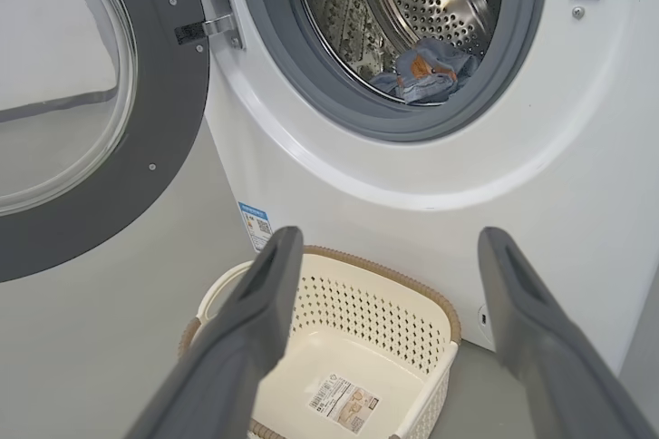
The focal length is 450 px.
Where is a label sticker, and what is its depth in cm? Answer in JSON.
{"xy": [345, 403], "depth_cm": 53.8}
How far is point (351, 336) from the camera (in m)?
0.607
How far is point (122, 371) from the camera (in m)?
0.617
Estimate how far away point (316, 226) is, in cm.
60.9
